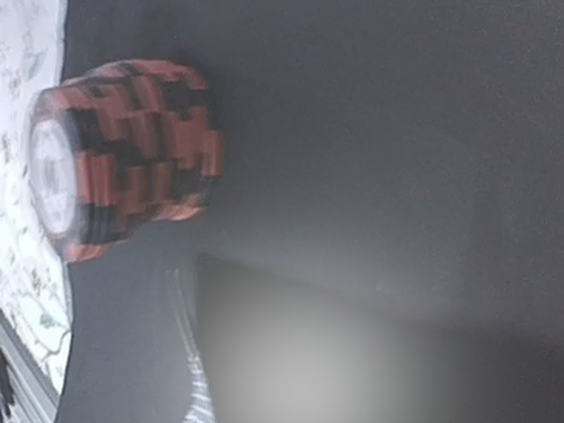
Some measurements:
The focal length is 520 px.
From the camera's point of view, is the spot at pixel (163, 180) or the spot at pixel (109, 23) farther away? The spot at pixel (109, 23)
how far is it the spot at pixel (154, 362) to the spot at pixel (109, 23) 10.5 cm
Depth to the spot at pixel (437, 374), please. 8.1 cm
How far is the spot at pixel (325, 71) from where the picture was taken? 9.0 cm
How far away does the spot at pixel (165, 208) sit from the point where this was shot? 11.3 cm
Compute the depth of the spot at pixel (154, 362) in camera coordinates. 15.6 cm
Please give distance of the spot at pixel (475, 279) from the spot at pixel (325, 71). 4.3 cm
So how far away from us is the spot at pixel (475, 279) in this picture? 7.4 cm
